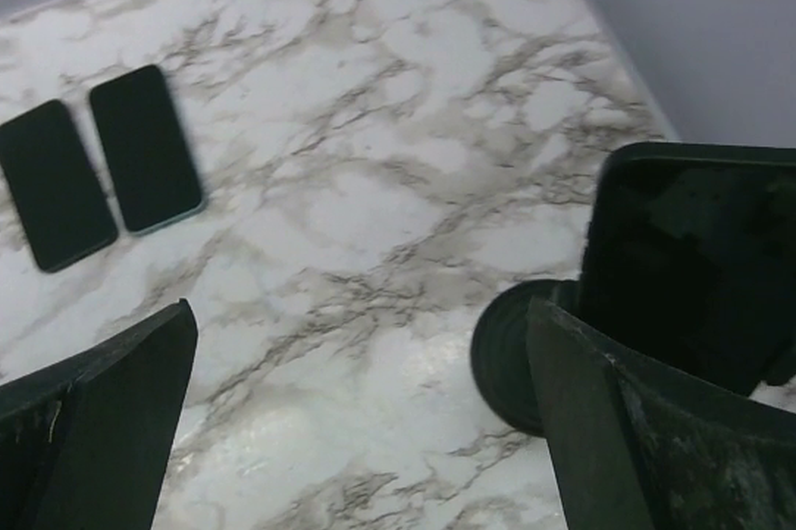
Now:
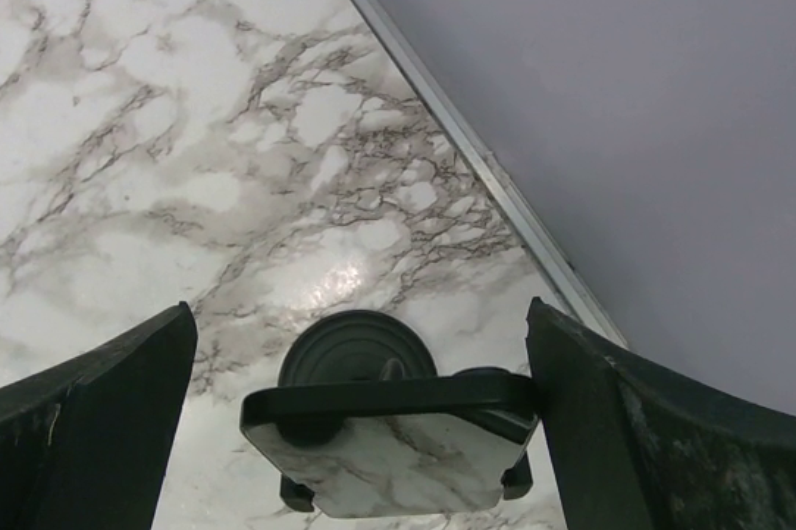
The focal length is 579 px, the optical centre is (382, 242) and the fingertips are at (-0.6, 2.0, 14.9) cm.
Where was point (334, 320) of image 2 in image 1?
[533, 286]
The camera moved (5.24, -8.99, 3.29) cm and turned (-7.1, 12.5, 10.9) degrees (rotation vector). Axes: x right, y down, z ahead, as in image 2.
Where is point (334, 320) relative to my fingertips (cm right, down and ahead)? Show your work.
In image 1: (533, 286)
Lens distortion: small
Corrected for the turn = (533, 286) rotated by (7.1, -12.5, -10.9) degrees = (403, 197)
Parallax in y = 197 - 320 = -123 px
Pixels from centre = 197 - 242 = -45 px
Depth = (focal length * move down - pixels from centre * move ahead) / parallax = (579 * (-8.99) - (-45) * 3.29) / (-123) = (-5205.21 - (-148.05)) / (-123) = -5057.16 / (-123) = 41.1 cm
Right of the camera = (x - centre x) * depth / focal length = (334 - 382) * 41.1 / 579 = -3.4 cm
Down from the camera = (y - centre y) * depth / focal length = (320 - 242) * 41.1 / 579 = 5.5 cm
From the fingertips = (right, down, depth) - fingertips = (-3.4, 5.5, 41.1) - (-0.6, 2.0, 14.9) = (-2.8, 3.5, 26.2) cm
Would closing now pinch that exact spot? no
